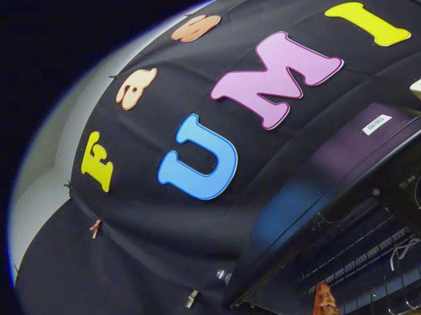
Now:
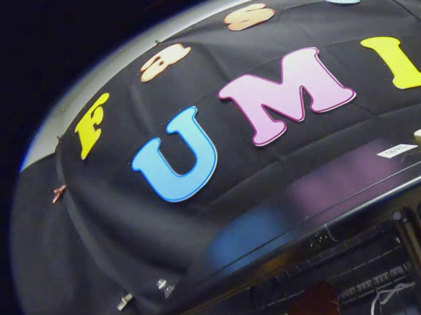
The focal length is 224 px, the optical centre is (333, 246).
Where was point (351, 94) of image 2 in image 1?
[339, 62]
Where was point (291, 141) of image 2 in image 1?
[300, 117]
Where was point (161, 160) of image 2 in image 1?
[185, 167]
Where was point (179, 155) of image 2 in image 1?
[199, 158]
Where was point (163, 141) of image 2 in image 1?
[178, 151]
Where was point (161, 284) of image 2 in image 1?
[220, 274]
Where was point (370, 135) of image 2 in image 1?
[370, 97]
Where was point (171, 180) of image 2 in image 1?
[201, 181]
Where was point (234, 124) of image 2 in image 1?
[239, 116]
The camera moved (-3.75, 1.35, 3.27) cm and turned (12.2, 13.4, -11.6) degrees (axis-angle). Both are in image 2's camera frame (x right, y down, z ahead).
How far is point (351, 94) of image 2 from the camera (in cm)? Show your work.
In image 1: (339, 62)
Lens distortion: too large to triangulate
Estimated depth ≈ 52.3 cm
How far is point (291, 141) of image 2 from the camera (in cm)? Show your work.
In image 1: (300, 117)
Lens distortion: too large to triangulate
Estimated depth ≈ 58.2 cm
